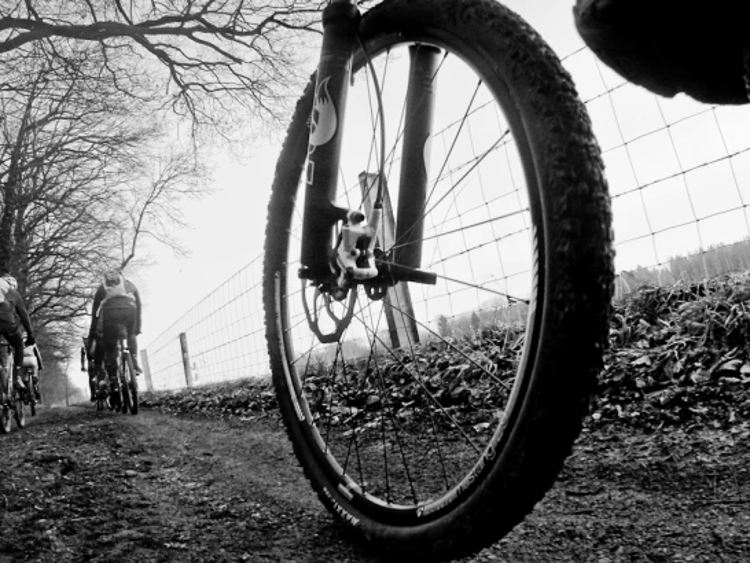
- the knobby bicycle tire at column 544, row 339 measured length: 0.634m
- sensor-to-suspension fork at column 331, row 114 distance: 1.038m
- dist the knobby bicycle tire at column 544, row 339 to the suspension fork at column 331, row 114: 0.473m
